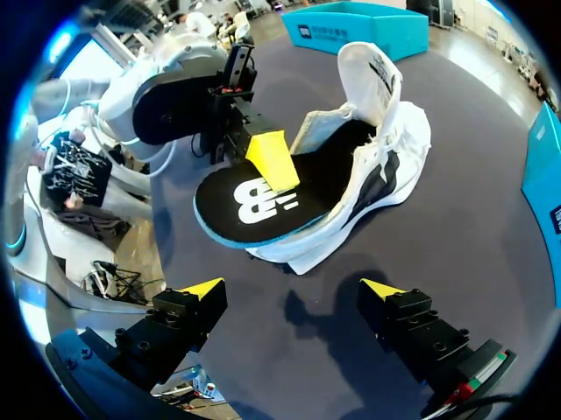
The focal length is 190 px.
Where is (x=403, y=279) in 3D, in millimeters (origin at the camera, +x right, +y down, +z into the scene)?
(129, 75, 177)

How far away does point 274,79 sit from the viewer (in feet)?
1.248

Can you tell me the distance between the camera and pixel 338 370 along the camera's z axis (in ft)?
0.531

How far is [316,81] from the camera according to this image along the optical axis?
328mm

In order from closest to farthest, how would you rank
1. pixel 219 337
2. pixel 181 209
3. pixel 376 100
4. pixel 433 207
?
1. pixel 376 100
2. pixel 433 207
3. pixel 219 337
4. pixel 181 209

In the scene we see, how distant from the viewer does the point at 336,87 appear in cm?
30.4

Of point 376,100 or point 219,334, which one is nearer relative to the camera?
point 376,100

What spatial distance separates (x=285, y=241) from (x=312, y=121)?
10.6 cm

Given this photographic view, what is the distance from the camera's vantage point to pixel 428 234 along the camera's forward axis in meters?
0.182

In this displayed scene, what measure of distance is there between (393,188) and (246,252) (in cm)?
20.4

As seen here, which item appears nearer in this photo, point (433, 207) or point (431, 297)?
point (431, 297)

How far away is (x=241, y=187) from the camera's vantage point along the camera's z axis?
12.3cm

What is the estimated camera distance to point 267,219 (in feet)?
0.381

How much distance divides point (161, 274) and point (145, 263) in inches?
15.60

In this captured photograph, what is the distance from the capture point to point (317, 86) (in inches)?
12.64

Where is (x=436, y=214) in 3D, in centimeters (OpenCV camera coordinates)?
(18.4, 0.0, 18.5)

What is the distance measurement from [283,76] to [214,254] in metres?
0.441

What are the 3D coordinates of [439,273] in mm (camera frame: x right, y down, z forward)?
(177, 71, 163)

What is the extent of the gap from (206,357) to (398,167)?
0.389 meters

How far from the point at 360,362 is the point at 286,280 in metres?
0.146

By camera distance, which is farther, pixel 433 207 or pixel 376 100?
pixel 433 207

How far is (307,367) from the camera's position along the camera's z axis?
0.573 ft

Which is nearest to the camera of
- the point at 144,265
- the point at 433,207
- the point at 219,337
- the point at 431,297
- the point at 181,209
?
the point at 431,297
